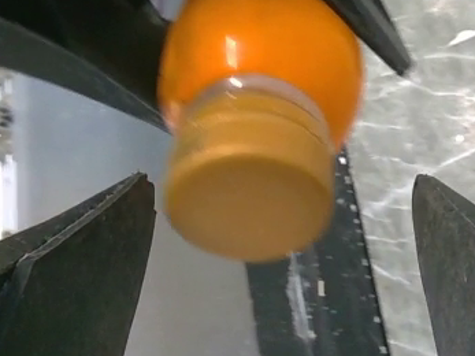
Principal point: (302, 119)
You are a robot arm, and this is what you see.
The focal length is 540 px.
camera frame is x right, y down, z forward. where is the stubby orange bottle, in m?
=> -0.010, -0.009, 0.134
